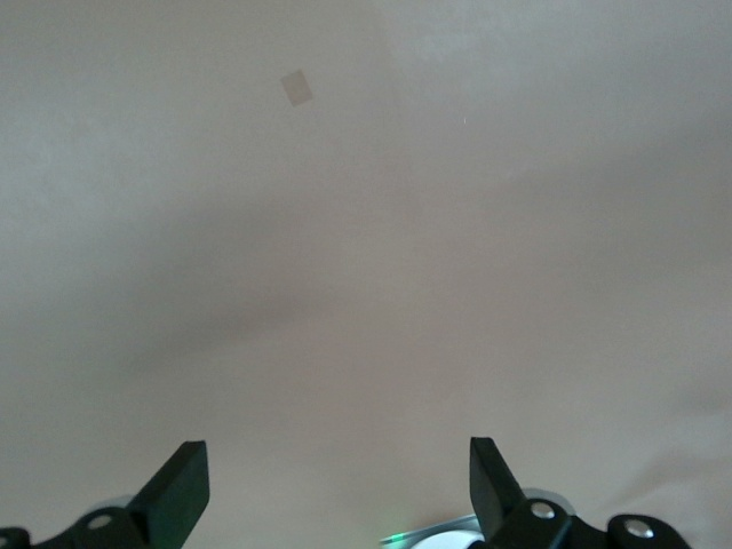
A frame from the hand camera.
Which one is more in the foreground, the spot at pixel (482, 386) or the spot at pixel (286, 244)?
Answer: The spot at pixel (286, 244), it seems.
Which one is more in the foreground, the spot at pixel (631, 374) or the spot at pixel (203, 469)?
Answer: The spot at pixel (203, 469), it seems.
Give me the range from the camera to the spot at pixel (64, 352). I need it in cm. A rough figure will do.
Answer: Estimated at 53 cm.
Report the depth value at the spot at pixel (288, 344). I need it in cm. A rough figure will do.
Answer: It's about 55 cm away.
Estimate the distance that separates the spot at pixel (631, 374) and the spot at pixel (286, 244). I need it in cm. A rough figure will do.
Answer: The distance is about 49 cm.
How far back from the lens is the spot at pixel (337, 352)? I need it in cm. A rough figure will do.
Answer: Somewhere near 55 cm.
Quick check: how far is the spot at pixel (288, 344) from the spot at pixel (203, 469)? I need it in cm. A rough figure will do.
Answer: That's roughly 40 cm.
